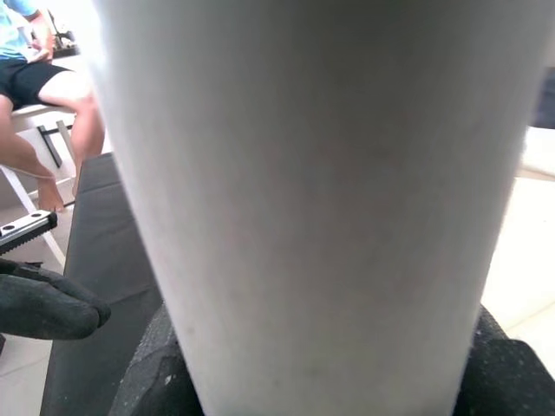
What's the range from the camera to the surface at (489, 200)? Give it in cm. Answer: 4.9
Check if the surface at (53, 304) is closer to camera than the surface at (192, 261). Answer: No.
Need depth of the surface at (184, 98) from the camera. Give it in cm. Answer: 4.2
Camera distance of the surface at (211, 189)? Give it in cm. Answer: 4.7
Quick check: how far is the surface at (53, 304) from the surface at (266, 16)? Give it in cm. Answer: 18.4
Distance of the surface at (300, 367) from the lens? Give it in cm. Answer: 5.7
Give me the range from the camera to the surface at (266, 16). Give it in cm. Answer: 3.8
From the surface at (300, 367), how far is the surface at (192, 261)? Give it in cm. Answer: 2.5
